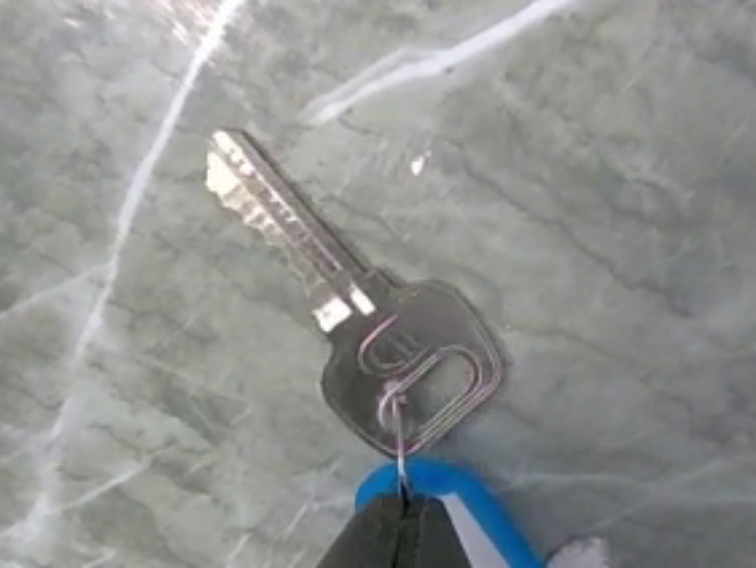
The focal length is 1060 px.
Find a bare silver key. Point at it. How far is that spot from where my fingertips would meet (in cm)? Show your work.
Where the fingertips would meet: pixel (401, 522), depth: about 14.9 cm
Bare silver key: pixel (410, 343), depth: about 15.7 cm
Ahead = object depth - fingertip depth = 15.7 - 14.9 = 0.8 cm
Right of the fingertips: about 0.1 cm
Down from the fingertips: about -2.5 cm
Distance = sqrt(ahead^2 + right^2 + down^2) = sqrt(0.8^2 + 0.1^2 + (-2.5)^2) = 2.6 cm
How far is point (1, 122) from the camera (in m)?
0.15
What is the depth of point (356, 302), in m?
0.15
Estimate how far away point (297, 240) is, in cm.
15.3
